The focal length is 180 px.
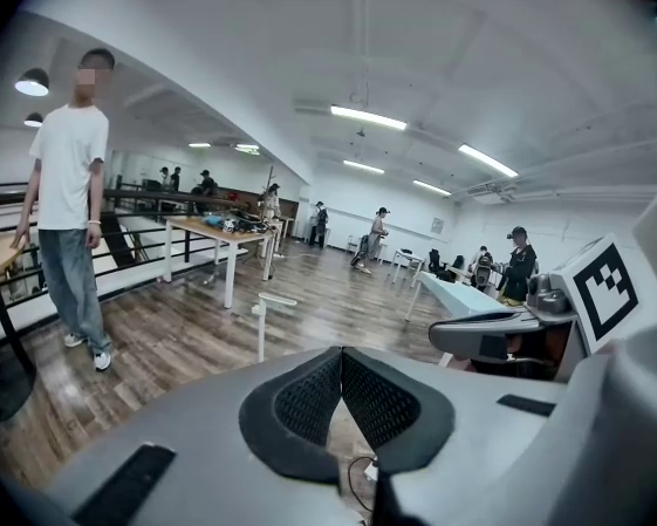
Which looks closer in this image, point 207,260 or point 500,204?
point 207,260

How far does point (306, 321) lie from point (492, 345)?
1.865m

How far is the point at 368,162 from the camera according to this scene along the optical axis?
5.211 m

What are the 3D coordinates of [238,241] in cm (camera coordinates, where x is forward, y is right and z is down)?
(152.4, -82.1, -18.9)

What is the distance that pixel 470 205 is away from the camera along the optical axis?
493.4 cm

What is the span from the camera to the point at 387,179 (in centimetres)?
565.6

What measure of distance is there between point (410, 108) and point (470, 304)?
3.481m

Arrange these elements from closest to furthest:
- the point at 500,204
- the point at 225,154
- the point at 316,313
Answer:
the point at 316,313, the point at 500,204, the point at 225,154

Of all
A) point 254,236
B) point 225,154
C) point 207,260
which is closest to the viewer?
point 254,236

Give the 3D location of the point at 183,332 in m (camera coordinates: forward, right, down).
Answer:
(1.166, -1.170, 0.553)

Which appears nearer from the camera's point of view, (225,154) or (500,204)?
(500,204)

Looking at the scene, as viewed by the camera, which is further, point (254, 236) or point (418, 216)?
point (418, 216)

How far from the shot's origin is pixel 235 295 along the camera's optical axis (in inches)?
76.10

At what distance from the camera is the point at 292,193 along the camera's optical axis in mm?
6178

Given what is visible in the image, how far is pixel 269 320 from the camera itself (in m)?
1.692

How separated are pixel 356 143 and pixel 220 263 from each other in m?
4.533

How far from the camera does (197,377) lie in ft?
2.862

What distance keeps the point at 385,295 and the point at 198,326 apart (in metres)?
2.863

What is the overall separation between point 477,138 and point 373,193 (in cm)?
368.4

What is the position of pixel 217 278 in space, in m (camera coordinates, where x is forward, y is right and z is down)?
(2.181, -1.490, 0.206)

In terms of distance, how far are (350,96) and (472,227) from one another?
5155mm

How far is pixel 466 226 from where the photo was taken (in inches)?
196.02

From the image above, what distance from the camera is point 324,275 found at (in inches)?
134.96
